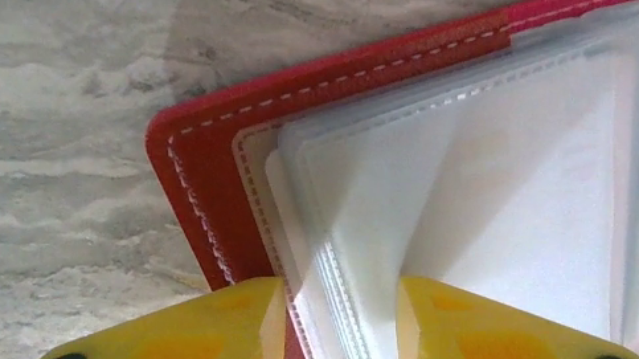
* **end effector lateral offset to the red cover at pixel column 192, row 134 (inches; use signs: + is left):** +0.9
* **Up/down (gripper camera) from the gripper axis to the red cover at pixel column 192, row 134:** up
